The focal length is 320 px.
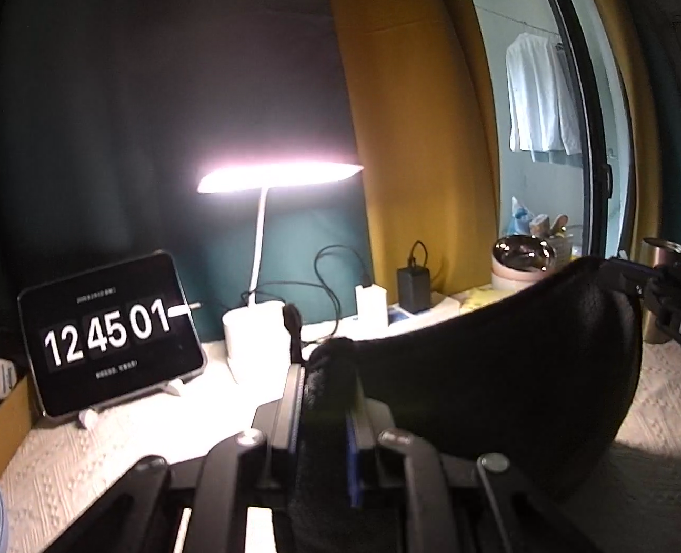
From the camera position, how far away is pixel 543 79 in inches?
52.28

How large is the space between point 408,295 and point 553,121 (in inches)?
66.26

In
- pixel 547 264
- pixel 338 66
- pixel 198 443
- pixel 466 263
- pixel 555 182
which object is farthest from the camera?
pixel 555 182

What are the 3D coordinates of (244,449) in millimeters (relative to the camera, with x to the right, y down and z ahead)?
(-23, 43, 69)

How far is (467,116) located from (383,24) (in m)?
0.21

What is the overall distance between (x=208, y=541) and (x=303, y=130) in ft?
1.51

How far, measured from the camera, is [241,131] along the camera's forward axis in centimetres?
39.4

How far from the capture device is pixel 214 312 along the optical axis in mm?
468

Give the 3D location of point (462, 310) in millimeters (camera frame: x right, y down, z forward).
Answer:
(174, 46, 433)

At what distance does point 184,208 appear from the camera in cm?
41.4

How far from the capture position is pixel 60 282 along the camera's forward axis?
316 mm

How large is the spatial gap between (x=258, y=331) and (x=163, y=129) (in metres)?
0.32

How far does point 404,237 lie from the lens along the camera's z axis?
535 millimetres

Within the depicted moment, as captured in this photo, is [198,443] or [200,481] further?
[198,443]

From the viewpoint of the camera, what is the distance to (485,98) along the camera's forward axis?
466mm

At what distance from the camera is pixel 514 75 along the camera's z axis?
5.014ft

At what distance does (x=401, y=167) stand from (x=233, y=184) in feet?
1.00

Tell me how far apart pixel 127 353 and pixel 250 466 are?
38.1 cm

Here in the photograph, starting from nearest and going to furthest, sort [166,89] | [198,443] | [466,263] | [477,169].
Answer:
1. [198,443]
2. [166,89]
3. [477,169]
4. [466,263]

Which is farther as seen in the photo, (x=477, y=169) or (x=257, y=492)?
(x=477, y=169)

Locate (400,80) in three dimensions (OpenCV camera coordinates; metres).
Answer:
(0.100, -0.313, 0.440)

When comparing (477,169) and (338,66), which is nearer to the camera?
(338,66)

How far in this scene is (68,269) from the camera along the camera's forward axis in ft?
1.17
